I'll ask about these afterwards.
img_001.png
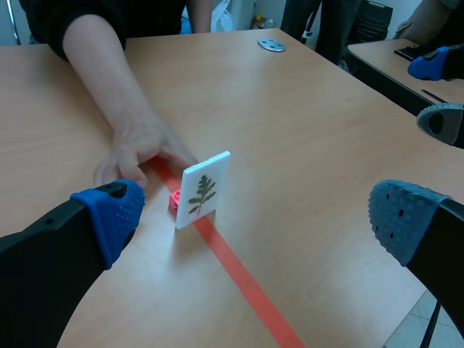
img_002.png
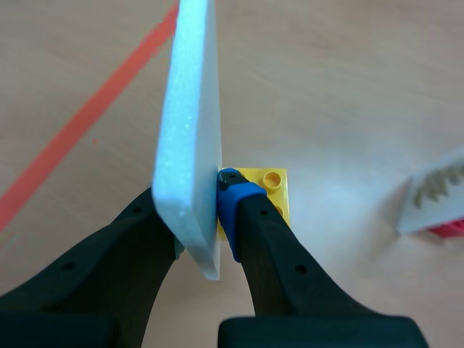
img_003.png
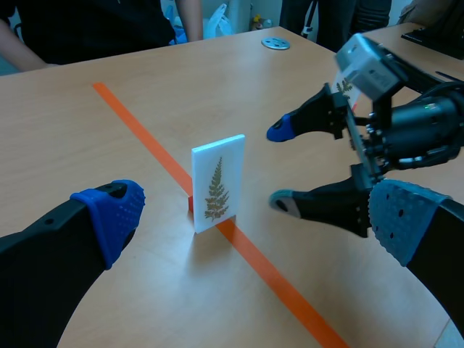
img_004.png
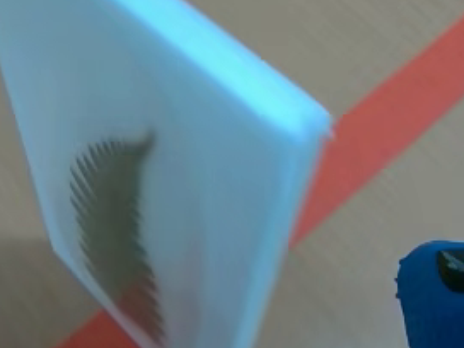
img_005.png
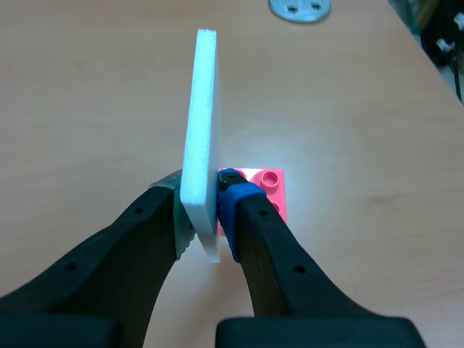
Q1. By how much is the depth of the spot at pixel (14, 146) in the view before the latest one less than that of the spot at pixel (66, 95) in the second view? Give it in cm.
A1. 6.5 centimetres.

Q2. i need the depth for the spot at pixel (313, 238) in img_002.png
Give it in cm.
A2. 22.0 centimetres.

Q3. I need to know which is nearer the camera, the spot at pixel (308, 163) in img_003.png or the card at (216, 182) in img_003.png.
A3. The card at (216, 182) in img_003.png.

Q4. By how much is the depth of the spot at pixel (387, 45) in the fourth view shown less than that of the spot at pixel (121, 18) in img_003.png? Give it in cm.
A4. 48.4 centimetres.

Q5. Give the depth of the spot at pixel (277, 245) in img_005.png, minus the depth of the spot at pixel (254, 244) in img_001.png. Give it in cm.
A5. -25.1 centimetres.

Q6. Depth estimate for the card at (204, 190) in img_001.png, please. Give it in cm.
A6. 30.0 centimetres.

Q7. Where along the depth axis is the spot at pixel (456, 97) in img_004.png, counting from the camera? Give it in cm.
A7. 22.1 centimetres.

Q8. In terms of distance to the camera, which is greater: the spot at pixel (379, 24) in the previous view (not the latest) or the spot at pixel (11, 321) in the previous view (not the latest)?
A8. The spot at pixel (379, 24) in the previous view (not the latest).

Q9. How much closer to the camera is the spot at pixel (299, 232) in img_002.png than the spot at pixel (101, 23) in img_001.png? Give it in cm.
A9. 18.7 centimetres.

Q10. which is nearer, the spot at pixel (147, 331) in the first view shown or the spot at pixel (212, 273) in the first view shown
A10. The spot at pixel (147, 331) in the first view shown.

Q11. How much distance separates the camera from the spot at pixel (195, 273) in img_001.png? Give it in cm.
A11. 28.8 centimetres.

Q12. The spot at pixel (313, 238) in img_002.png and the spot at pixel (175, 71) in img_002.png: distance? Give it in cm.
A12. 18.4 centimetres.

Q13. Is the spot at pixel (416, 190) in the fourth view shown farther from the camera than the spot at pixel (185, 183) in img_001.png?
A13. No.

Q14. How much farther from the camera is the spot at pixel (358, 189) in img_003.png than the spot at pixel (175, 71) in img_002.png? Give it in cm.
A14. 14.7 centimetres.

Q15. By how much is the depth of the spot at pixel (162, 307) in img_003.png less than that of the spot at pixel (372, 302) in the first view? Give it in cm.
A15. 5.2 centimetres.

